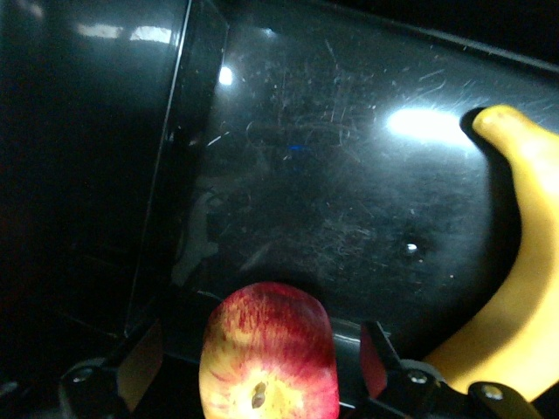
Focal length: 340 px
<question>If one person said the banana is left of the apple and another said the apple is left of the banana, which claim would be right, the first claim or the second claim?</question>
<answer>the second claim</answer>
<question>Should a rope on the banana be pulled rightwards to centre it in the frame?</question>
<answer>no</answer>
